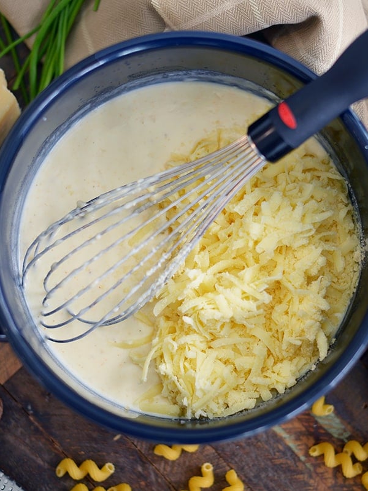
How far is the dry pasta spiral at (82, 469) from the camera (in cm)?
75.9
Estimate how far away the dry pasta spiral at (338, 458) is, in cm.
76.6
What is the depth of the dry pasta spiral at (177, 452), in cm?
76.1
